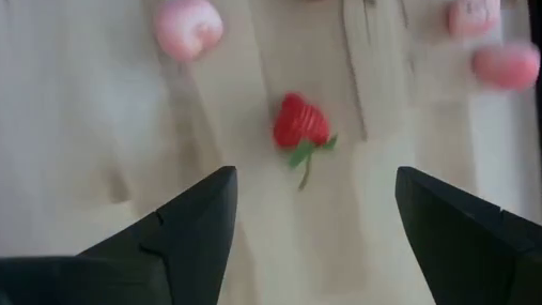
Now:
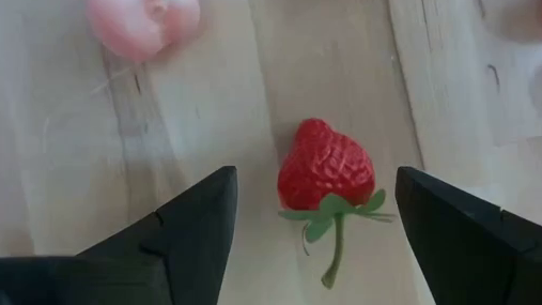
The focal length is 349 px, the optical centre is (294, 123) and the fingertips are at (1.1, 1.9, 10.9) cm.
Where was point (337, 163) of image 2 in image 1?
[308, 123]
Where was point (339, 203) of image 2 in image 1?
[309, 144]
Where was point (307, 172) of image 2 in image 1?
[289, 128]
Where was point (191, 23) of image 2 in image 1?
[218, 36]
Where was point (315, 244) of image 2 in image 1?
[295, 169]
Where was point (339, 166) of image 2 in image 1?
[309, 124]
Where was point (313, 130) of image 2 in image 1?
[293, 103]
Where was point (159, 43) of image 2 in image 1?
[200, 49]
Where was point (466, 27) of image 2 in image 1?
[394, 32]
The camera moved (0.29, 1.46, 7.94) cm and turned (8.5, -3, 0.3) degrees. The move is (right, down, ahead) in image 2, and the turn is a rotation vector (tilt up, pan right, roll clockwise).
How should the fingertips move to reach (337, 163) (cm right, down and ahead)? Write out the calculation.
In image 1: (308, 123)
Lens distortion: small, but the point shifts too little to triangulate reliably
Estimated depth ≈ 10.9 cm
Right of the camera = (x - centre x) · depth / focal length = (337 - 294) · 10.9 / 349 = 1.3 cm
Down from the camera = (y - centre y) · depth / focal length = (163 - 123) · 10.9 / 349 = 1.2 cm
Offset = (right, down, depth) - fingertips = (1.3, 1.2, 10.9) - (1.1, 1.9, 10.9) = (0.2, -0.7, 0.0) cm
Between the fingers? yes
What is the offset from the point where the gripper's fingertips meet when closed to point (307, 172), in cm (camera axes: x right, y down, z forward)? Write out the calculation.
In image 1: (289, 128)
Lens distortion: small
Corrected for the turn = (289, 128) rotated by (-8.5, 3, -0.3) degrees = (308, 180)
Disparity in y = 180 - 172 = 8 px, too small to triangulate
Estimated depth ≈ 10.8 cm
Right of the camera = (x - centre x) · depth / focal length = (307 - 294) · 10.8 / 349 = 0.4 cm
Down from the camera = (y - centre y) · depth / focal length = (172 - 123) · 10.8 / 349 = 1.5 cm
Offset = (right, down, depth) - fingertips = (0.4, 1.5, 10.8) - (1.1, 1.9, 10.9) = (-0.7, -0.4, -0.1) cm
Between the fingers? yes
